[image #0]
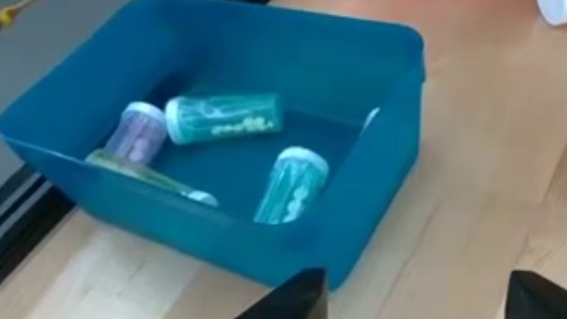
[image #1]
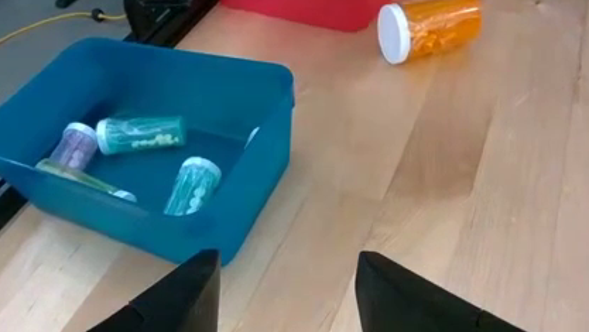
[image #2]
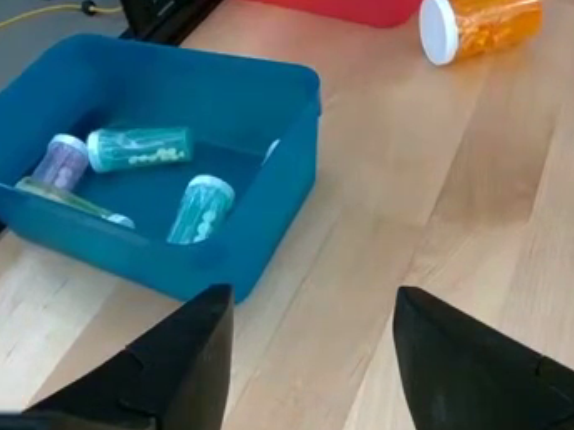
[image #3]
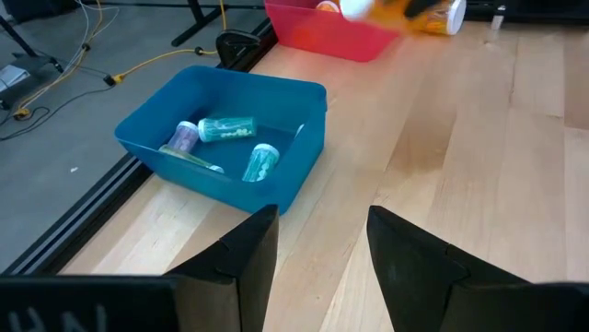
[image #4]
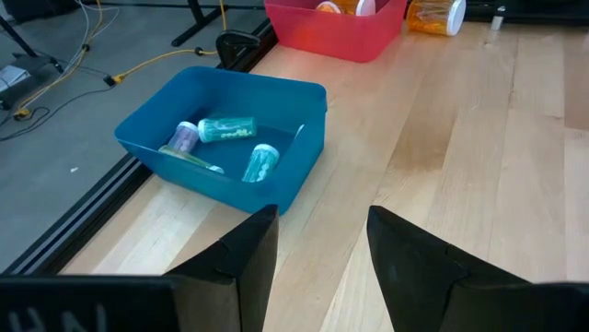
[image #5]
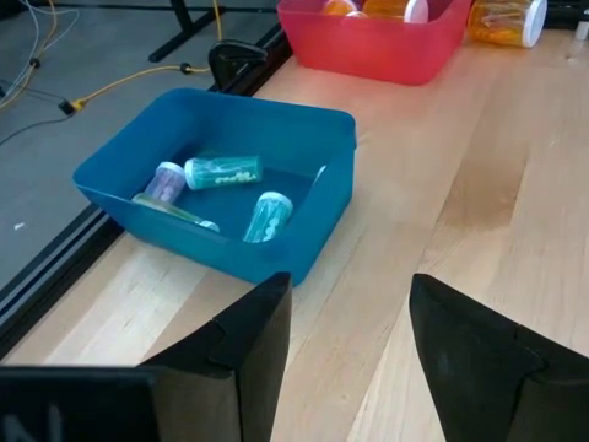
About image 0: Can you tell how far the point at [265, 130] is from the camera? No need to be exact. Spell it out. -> Three hundred fifty-three millimetres
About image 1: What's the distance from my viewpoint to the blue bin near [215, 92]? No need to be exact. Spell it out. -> Three hundred twenty-five millimetres
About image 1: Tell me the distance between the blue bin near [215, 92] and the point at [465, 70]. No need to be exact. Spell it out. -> One hundred ninety-seven millimetres
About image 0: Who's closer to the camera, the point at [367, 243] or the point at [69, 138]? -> The point at [367, 243]
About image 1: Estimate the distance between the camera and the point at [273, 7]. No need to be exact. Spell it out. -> Four hundred sixty-two millimetres
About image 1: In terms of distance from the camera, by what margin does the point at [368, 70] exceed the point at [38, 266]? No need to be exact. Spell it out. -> One hundred nine millimetres
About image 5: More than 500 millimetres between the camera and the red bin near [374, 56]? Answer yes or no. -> No
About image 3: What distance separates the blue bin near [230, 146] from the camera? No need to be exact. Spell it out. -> Three hundred forty-seven millimetres
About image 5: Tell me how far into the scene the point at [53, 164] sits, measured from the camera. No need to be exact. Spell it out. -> Two thousand one hundred forty-four millimetres
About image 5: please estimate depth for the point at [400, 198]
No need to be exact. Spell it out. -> Three hundred eleven millimetres
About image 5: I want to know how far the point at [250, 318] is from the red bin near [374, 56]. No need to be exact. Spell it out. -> Three hundred ninety-six millimetres
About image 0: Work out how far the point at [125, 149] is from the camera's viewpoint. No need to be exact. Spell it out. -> Three hundred fifty millimetres
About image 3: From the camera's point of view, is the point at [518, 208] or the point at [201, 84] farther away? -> The point at [201, 84]
